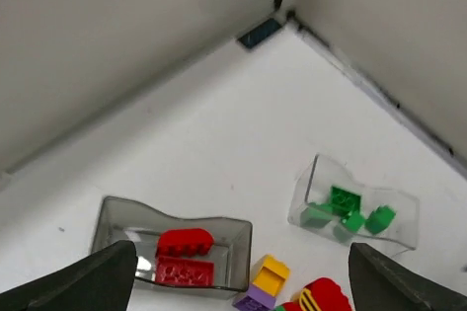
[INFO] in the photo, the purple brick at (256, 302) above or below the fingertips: below
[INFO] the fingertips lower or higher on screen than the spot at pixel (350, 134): lower
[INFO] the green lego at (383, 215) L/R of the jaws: right
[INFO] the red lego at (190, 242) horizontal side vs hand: left
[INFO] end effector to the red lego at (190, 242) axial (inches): 6.4
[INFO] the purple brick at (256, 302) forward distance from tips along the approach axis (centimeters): 10.4
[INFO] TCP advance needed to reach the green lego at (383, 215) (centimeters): 25.1
